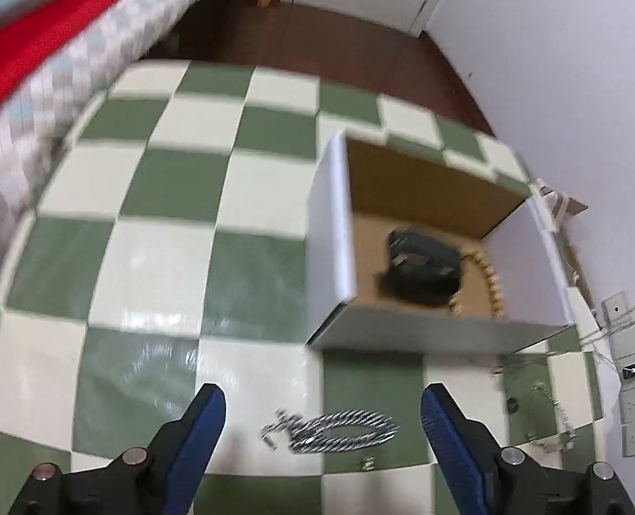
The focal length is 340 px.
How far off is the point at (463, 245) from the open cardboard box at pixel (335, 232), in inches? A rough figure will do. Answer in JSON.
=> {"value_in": 7}
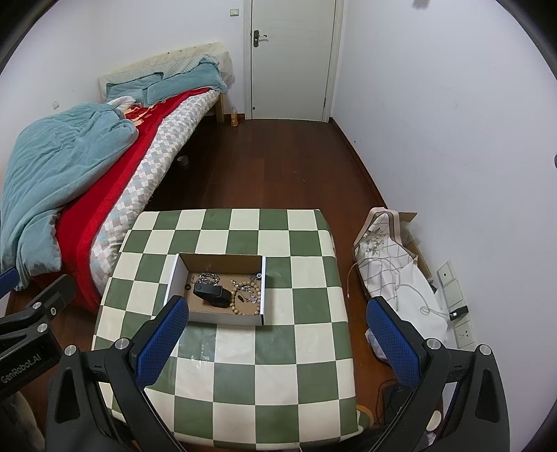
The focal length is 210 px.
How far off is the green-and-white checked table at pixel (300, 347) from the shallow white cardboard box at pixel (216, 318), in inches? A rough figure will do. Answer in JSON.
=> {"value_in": 7}
